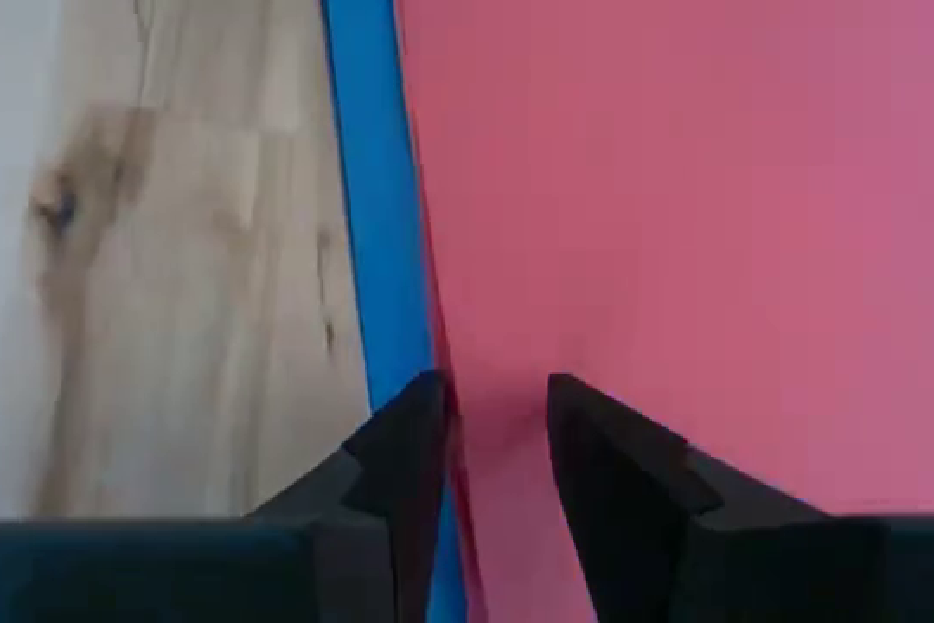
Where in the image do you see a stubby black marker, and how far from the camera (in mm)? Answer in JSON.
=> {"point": null, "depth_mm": null}
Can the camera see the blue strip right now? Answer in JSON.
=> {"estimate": true}
